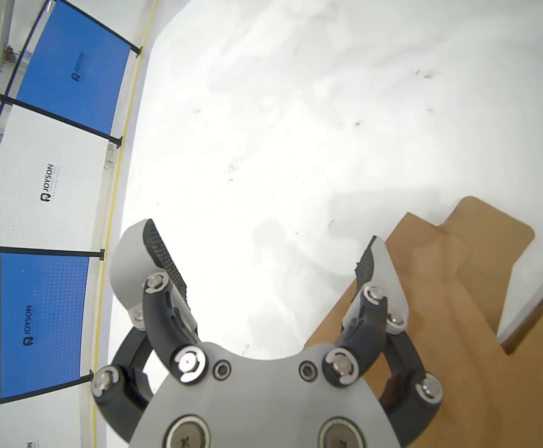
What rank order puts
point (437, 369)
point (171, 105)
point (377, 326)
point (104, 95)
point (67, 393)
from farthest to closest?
point (104, 95), point (67, 393), point (171, 105), point (437, 369), point (377, 326)

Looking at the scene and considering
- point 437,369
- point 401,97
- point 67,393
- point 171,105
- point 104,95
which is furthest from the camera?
point 104,95

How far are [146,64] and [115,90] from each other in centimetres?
51.4

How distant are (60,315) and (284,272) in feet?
9.136

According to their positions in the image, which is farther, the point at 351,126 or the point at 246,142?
the point at 246,142

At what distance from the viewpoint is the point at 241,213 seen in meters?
0.220

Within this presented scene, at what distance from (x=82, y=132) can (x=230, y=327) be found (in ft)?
9.736

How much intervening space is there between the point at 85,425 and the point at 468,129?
3.621m

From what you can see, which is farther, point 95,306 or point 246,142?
point 95,306

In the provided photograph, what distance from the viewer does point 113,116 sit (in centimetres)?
239.1

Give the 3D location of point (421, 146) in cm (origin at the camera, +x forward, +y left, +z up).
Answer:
(13.1, -10.6, 5.6)

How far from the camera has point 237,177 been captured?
23.1 centimetres

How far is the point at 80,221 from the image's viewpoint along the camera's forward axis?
81.05 inches

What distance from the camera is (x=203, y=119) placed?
286mm

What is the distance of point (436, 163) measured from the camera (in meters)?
0.125

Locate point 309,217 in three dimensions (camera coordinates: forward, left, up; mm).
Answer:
(173, -38, 11)

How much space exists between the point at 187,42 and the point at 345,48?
331 millimetres

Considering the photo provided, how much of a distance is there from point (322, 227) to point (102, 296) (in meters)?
2.596

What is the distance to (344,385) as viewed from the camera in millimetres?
54

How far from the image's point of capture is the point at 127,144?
2.218 m

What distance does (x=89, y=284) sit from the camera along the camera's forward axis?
6.794 feet

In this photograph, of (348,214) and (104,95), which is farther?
(104,95)

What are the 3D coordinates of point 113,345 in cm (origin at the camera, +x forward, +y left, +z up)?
(37.2, 29.2, -22.4)
